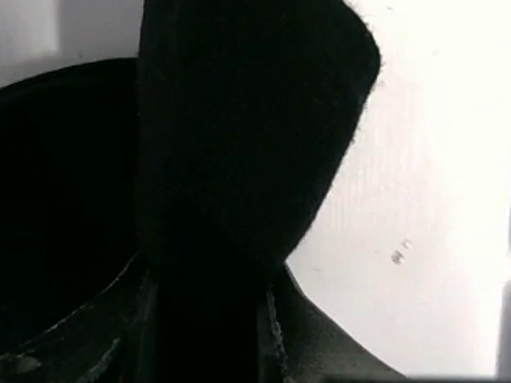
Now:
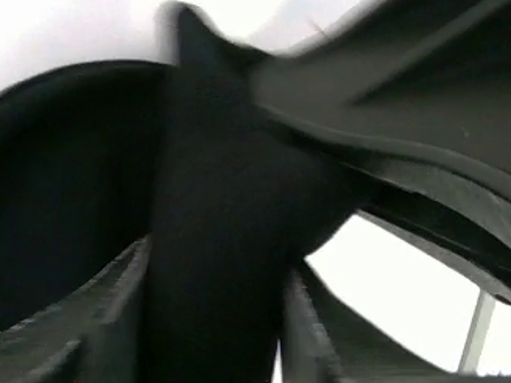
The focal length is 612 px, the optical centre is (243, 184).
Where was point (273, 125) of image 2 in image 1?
moved
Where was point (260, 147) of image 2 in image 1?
moved
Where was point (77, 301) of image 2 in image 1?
on the gripper
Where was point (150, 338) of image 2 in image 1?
on the gripper
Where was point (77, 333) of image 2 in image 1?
on the gripper
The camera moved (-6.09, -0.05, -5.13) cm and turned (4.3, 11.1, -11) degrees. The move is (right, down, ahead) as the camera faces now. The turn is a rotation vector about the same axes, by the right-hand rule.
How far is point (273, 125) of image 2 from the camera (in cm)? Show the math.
Same point in image 1: it moved, so can't triangulate
Estimated depth ≈ 13.4 cm
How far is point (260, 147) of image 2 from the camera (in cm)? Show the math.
Same point in image 1: it moved, so can't triangulate
Estimated depth ≈ 13.0 cm
